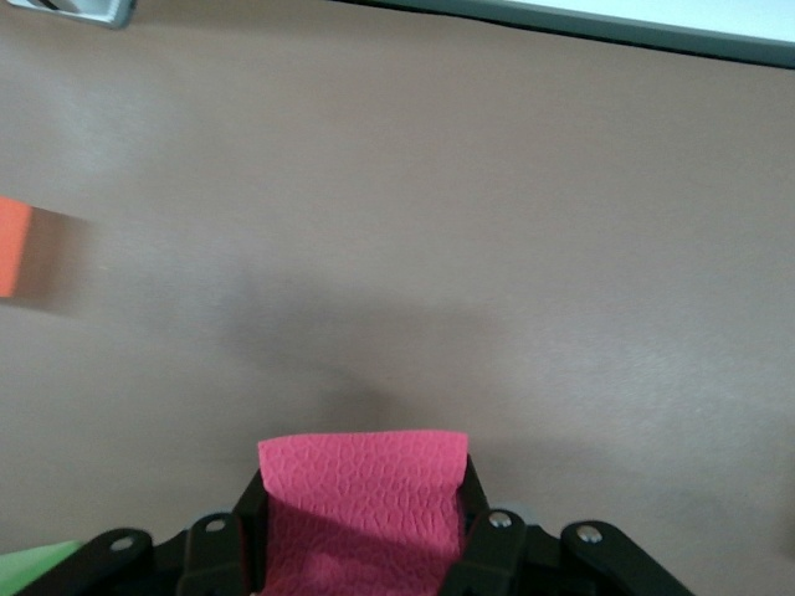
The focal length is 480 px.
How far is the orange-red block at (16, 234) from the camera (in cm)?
29.8
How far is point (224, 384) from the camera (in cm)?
27.3
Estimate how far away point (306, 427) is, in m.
0.26
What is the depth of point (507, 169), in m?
0.26
